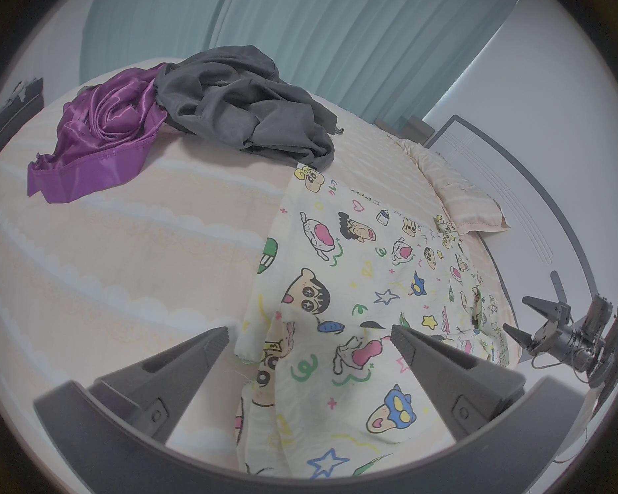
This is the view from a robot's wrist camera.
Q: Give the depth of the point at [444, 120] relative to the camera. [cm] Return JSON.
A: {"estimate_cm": 90.4}
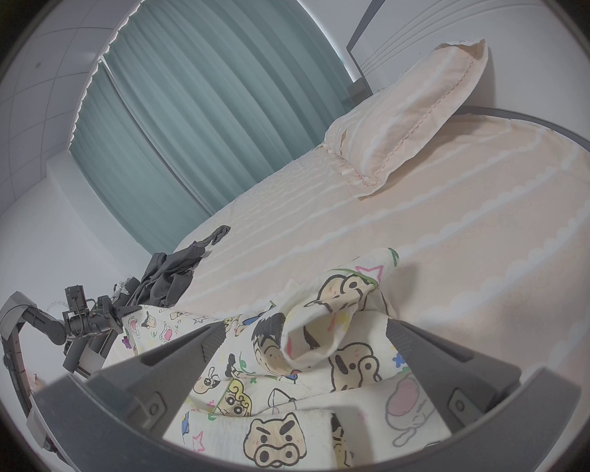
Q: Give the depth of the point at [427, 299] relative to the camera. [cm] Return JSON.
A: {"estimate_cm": 11.3}
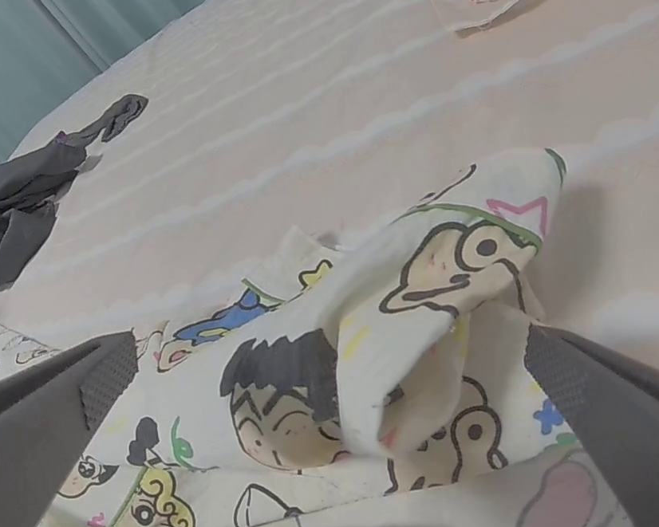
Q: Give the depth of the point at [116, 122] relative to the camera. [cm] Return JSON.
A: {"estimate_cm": 60.5}
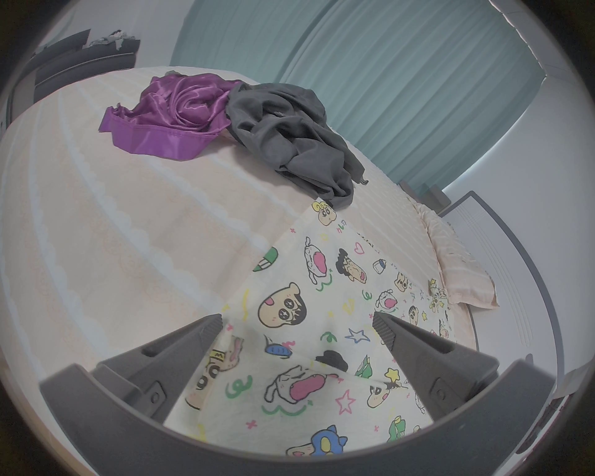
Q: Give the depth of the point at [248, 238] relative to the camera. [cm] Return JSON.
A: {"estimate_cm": 16.4}
